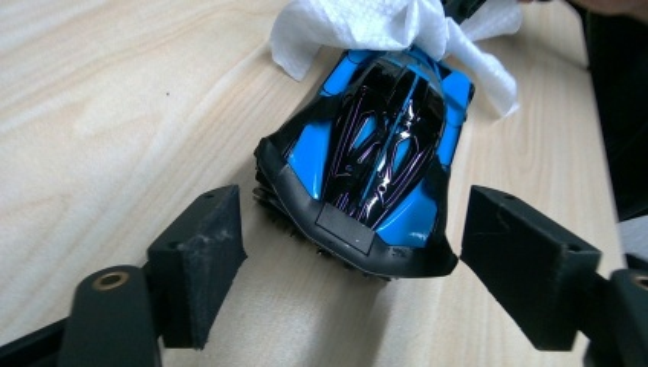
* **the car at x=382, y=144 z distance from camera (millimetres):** 116
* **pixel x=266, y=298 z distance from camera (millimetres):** 107
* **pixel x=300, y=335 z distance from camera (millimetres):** 105
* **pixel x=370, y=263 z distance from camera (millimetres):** 94
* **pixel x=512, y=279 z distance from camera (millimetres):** 74
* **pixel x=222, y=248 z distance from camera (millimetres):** 78
